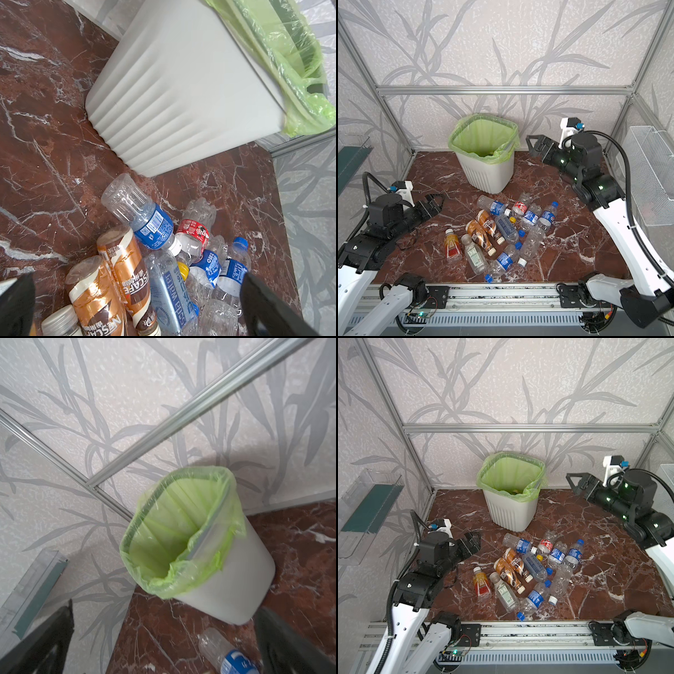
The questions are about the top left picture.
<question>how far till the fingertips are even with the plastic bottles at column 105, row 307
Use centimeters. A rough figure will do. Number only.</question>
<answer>12</answer>
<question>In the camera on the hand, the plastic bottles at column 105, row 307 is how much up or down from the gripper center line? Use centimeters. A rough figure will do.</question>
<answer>19 down</answer>
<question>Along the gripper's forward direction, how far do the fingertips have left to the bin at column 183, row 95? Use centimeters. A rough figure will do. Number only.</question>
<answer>22</answer>
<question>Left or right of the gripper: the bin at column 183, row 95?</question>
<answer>right</answer>
